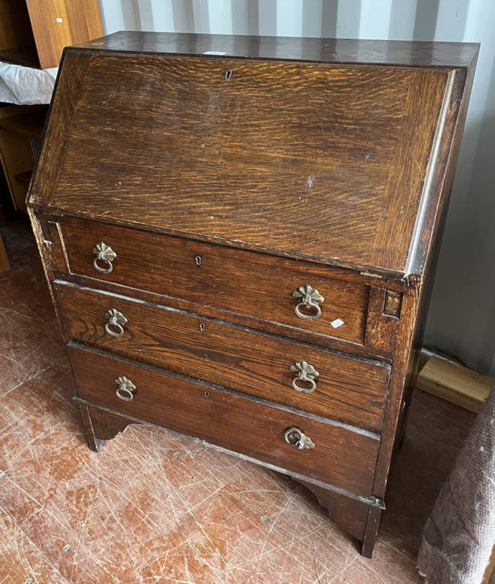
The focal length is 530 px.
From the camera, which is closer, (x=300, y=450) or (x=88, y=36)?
(x=300, y=450)

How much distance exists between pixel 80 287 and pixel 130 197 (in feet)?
1.11

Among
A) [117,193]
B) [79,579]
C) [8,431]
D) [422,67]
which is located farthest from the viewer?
[8,431]

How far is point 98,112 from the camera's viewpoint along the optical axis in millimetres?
1275

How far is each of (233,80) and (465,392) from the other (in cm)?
135

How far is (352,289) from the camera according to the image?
1.06m

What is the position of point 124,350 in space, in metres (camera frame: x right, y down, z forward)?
(-0.34, 0.16, 1.49)

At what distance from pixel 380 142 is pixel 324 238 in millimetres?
213

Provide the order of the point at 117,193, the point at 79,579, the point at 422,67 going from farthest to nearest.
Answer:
1. the point at 79,579
2. the point at 117,193
3. the point at 422,67

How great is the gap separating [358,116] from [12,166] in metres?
2.62

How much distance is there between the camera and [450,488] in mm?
1271

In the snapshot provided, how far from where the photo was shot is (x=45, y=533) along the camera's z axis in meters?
1.56

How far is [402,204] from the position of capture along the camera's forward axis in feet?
3.29

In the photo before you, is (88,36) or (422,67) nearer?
(422,67)

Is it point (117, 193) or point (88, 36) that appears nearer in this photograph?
point (117, 193)

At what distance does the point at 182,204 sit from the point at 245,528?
98 centimetres

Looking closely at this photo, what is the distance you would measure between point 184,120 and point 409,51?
0.55m

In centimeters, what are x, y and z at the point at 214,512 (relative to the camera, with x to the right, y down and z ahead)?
(-10, 67, 161)

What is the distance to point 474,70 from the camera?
1.32m

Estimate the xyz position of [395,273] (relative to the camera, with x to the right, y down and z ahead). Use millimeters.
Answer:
(272, -34, 985)

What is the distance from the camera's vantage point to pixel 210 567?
4.83 ft

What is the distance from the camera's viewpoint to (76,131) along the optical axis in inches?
50.8

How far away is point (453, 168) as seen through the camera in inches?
52.7
